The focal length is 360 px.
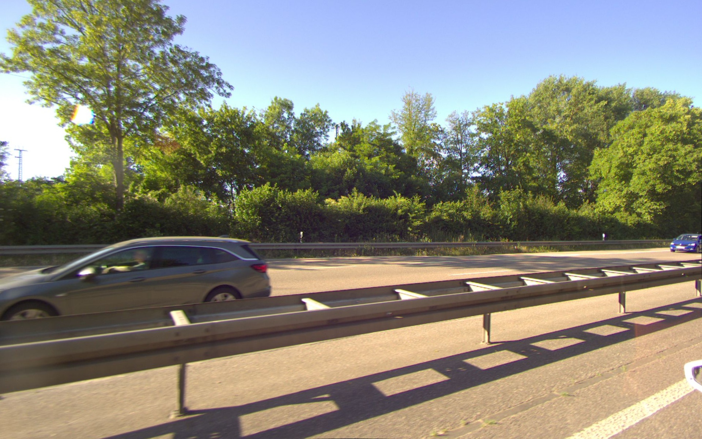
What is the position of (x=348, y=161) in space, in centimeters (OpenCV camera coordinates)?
(-48, -600, 3710)

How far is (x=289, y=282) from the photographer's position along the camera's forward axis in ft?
23.5

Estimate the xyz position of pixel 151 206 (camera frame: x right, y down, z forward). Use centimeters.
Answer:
(-961, -73, 1708)

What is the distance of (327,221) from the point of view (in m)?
22.2

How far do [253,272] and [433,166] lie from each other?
170 ft

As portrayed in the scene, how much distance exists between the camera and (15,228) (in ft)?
49.9

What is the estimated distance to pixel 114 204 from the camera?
1693 cm

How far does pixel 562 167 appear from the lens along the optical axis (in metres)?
64.5

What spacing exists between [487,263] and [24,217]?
66.9ft

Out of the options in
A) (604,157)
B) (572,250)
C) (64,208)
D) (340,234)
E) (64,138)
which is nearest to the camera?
(64,208)

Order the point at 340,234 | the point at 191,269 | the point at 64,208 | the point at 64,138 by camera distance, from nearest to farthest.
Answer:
the point at 191,269 → the point at 64,208 → the point at 340,234 → the point at 64,138

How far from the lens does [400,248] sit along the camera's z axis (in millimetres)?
21525

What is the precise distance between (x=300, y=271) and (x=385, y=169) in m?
33.7

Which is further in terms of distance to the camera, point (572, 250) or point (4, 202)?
point (572, 250)

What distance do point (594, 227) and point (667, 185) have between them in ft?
56.4

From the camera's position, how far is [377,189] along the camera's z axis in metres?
38.5

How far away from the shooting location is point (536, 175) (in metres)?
61.5

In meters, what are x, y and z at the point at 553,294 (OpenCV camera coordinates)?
(3.03, 1.06, 5.46)

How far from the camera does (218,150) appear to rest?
93.2 feet

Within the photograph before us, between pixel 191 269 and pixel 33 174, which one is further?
pixel 33 174

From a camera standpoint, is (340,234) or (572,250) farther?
(572,250)

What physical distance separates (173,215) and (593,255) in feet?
79.1

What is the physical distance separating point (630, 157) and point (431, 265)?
40.5 meters
